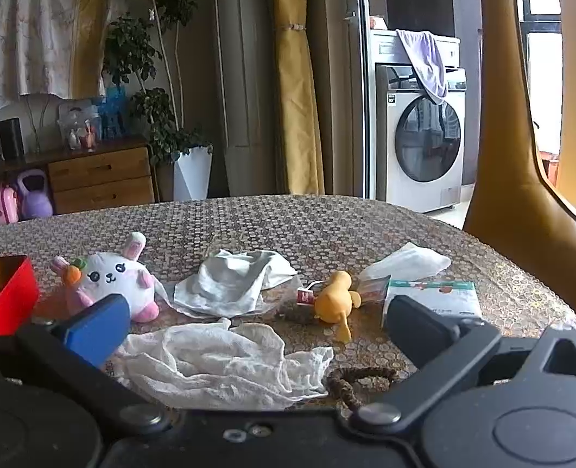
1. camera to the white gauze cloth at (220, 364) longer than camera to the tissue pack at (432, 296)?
Nope.
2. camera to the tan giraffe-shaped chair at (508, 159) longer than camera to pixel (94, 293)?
Yep.
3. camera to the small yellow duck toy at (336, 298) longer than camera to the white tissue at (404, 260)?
Nope.
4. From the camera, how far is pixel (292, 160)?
The distance from the camera to pixel (292, 160) is 184.3 centimeters.
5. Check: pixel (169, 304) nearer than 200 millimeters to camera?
Nope.
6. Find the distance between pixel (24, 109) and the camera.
Pixel (24, 109) has a depth from the camera of 175.1 centimeters.
